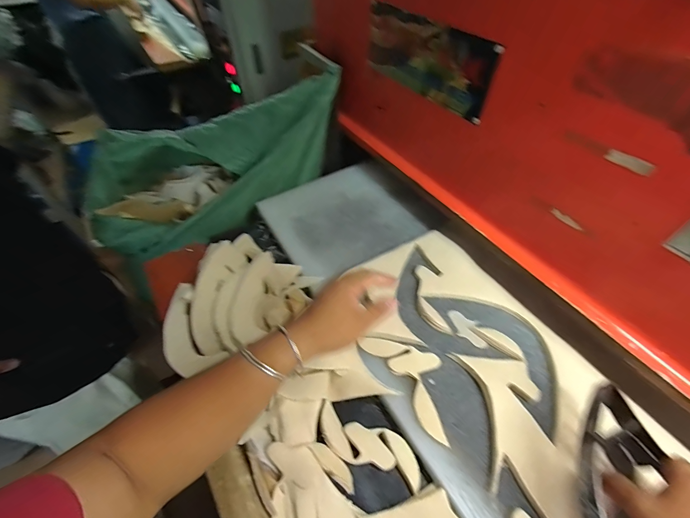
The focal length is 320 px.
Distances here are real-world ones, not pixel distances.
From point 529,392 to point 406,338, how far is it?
178 mm

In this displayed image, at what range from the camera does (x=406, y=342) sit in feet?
1.60

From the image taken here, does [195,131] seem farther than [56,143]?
No

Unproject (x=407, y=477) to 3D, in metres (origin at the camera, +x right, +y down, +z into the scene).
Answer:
(0.080, 0.280, 0.411)

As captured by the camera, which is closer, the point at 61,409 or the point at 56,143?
the point at 61,409

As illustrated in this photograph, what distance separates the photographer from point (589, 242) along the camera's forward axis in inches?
22.92

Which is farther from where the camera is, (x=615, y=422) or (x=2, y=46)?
(x=2, y=46)

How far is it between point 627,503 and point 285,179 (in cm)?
73.5

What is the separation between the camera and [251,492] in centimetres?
37.2

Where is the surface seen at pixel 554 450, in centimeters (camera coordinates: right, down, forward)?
(25.9, 23.7, 39.7)

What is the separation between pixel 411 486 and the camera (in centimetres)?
40.5

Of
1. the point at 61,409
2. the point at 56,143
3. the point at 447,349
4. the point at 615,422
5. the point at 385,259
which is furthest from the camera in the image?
the point at 56,143

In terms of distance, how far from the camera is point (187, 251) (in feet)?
2.08

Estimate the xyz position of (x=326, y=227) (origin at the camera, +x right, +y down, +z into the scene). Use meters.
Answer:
(-0.039, -0.066, 0.663)

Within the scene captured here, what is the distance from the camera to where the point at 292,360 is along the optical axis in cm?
33.4

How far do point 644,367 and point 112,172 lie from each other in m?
0.99

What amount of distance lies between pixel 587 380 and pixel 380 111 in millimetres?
578

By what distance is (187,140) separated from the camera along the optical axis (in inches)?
28.86

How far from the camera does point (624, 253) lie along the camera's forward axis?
549 millimetres

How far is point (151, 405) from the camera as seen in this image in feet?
1.01

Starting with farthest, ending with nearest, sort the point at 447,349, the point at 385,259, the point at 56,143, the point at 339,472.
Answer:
the point at 56,143 > the point at 385,259 > the point at 447,349 > the point at 339,472

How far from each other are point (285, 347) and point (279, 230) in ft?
1.26

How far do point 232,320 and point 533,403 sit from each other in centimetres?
44.8
